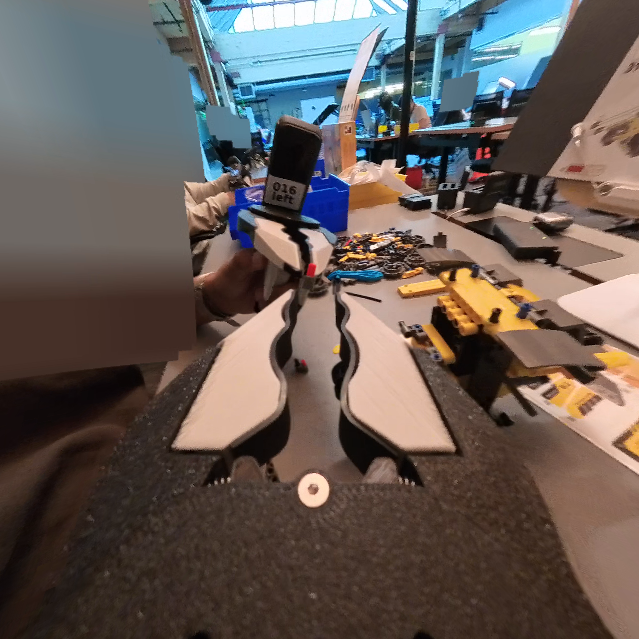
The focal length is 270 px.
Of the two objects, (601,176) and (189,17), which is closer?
(601,176)

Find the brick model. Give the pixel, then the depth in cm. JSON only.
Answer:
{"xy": [484, 325], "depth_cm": 15.8}

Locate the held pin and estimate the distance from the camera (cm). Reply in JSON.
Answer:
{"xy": [310, 270], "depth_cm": 16.8}

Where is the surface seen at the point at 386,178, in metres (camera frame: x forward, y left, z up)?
(0.825, -0.207, 0.432)

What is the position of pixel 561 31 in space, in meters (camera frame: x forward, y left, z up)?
(4.332, -3.918, 4.649)

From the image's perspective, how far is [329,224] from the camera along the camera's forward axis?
0.66m

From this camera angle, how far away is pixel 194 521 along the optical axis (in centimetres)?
4.7

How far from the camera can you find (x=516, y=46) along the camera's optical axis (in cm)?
479.1

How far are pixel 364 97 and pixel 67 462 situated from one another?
643.0cm

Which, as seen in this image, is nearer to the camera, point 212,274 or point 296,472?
point 296,472

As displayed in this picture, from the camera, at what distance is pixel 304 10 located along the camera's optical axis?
4898 millimetres

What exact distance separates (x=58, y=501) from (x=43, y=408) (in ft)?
0.24

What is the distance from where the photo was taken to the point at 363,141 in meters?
4.23

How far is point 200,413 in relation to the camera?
0.233 ft

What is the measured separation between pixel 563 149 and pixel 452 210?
417mm

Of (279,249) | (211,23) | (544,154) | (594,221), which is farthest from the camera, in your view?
(211,23)

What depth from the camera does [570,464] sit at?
19.6 cm

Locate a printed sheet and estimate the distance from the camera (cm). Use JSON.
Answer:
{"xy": [587, 397], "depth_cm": 23.6}

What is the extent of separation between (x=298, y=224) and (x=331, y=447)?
20.6 centimetres

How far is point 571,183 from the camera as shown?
293 mm
